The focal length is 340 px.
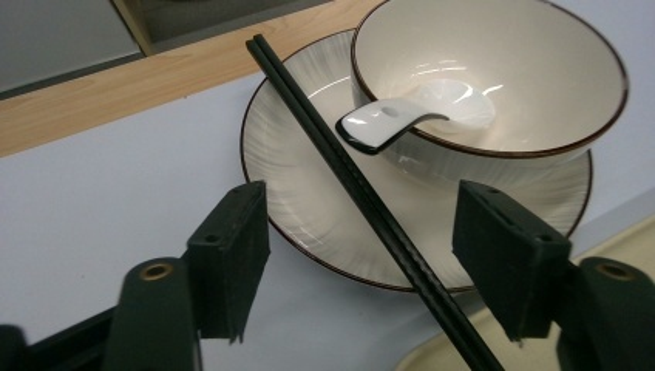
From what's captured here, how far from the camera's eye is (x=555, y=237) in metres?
0.068

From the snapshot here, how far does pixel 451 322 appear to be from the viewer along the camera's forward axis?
4.95 inches

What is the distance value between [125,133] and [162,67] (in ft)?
0.317

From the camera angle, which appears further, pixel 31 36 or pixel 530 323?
pixel 31 36

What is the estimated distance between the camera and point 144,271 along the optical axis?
0.217ft

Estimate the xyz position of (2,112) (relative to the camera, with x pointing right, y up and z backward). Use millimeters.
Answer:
(-266, 60, -273)

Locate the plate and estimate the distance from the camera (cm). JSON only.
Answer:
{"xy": [309, 192], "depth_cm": 18.6}

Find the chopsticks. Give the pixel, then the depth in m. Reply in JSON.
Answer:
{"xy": [371, 204], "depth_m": 0.149}

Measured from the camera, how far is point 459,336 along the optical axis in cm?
12.4

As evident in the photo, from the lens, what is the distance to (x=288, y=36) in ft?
1.018

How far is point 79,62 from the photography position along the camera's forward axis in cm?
106.3

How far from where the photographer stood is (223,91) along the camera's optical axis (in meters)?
0.244

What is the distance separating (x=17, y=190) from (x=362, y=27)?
0.742ft

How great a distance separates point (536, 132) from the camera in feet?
0.550

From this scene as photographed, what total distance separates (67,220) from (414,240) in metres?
0.196

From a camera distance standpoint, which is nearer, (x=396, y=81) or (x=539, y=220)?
(x=539, y=220)

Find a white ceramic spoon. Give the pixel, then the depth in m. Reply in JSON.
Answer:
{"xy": [410, 116], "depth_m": 0.115}

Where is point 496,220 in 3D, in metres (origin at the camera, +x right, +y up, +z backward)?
(0.039, -0.008, -0.077)

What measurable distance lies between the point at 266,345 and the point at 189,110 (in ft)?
0.545
